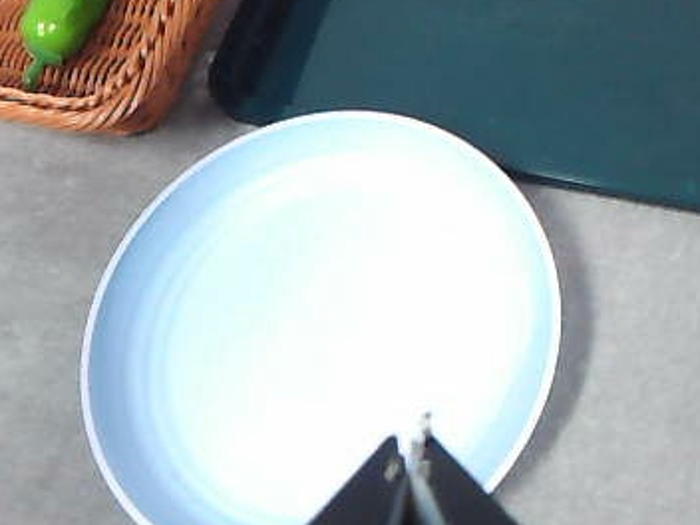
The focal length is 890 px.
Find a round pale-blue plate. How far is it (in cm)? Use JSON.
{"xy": [158, 368], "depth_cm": 39.4}
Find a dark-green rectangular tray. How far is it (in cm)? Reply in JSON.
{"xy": [675, 12], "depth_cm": 39.9}
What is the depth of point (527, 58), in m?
0.407
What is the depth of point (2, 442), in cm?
39.7
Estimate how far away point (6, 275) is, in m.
0.432
